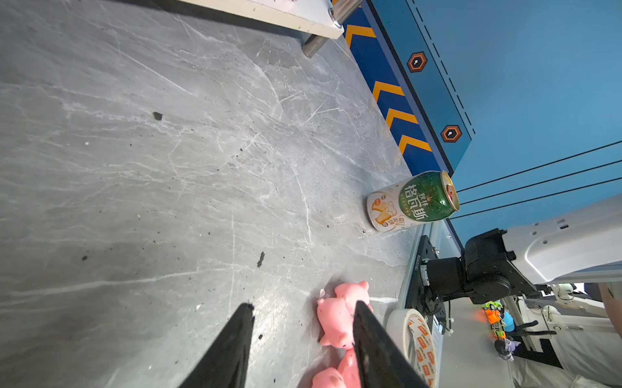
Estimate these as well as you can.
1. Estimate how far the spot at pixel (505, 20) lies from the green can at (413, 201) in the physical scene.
47.2 cm
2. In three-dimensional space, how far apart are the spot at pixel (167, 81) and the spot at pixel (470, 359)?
69.6 cm
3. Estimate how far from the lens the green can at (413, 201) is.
29.5 cm
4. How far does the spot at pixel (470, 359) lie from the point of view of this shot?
46.5 cm
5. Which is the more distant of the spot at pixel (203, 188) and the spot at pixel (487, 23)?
the spot at pixel (487, 23)
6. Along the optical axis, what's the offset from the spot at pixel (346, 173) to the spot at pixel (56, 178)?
-22.5 cm
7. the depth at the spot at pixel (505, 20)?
45.7 cm
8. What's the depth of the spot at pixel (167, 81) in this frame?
18.8 cm
